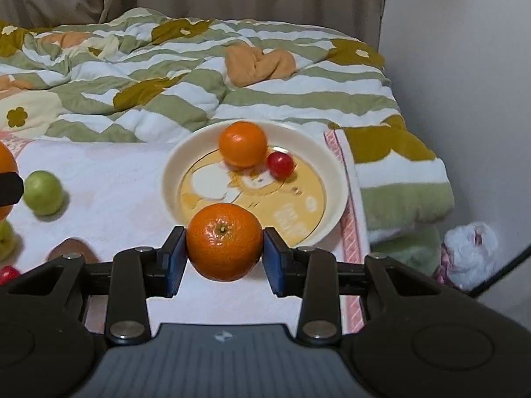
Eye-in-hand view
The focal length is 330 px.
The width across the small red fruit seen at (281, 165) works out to 1.3 inches.
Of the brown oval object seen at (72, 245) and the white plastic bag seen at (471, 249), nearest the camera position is the brown oval object.
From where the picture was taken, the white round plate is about 13.9 inches away.
